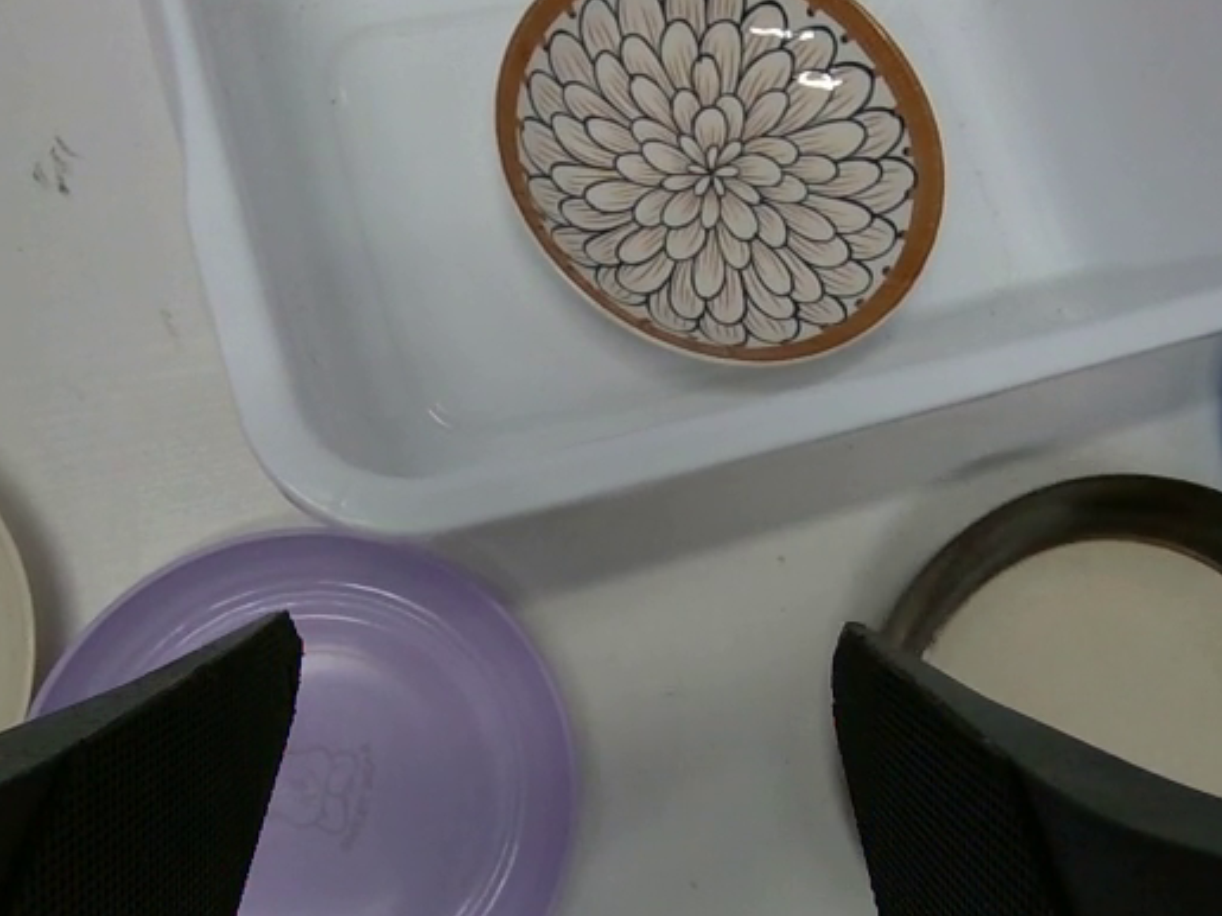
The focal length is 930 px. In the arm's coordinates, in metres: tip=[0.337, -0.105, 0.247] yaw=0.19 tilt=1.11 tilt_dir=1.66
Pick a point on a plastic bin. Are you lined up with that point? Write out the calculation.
Plastic bin: pixel (319, 421)
Where the gripper would land if lowered straight down: (475, 692)
Offset right in the image ≈ -0.052 m
Offset up in the image ≈ 0.066 m
Image right, in the arm's axes = (cos(yaw), sin(yaw)) = (cos(0.19), sin(0.19)) = (0.982, 0.189)
Image up, in the arm's axes = (-sin(yaw), cos(yaw)) = (-0.189, 0.982)
Move = offset right × image right + offset up × image up = -0.052 × (0.982, 0.189) + 0.066 × (-0.189, 0.982) = (-0.064, 0.055) m
Goal = tip + move = (0.337, -0.105) + (-0.064, 0.055) = (0.273, -0.050) m
Length of the move = √((-0.064)² + 0.055²) = 0.084 m
Lined up (within 0.02 m)? 0.084 ≥ 0.02, so no
